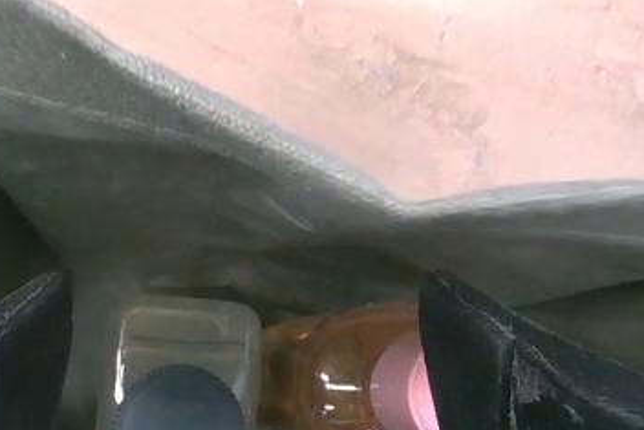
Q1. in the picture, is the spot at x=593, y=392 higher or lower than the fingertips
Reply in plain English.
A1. The spot at x=593, y=392 is lower in the picture.

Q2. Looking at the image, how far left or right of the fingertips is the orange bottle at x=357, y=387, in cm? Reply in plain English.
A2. Lining my fingers up with the orange bottle at x=357, y=387 takes a sideways move of 3.2 cm right.

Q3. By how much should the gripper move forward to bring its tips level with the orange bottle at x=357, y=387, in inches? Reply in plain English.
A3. The axial distance from the jaws to the orange bottle at x=357, y=387 is 0.3 in.

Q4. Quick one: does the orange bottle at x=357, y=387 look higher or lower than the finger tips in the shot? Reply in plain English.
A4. In the shot, the orange bottle at x=357, y=387 appears lower than the finger tips.

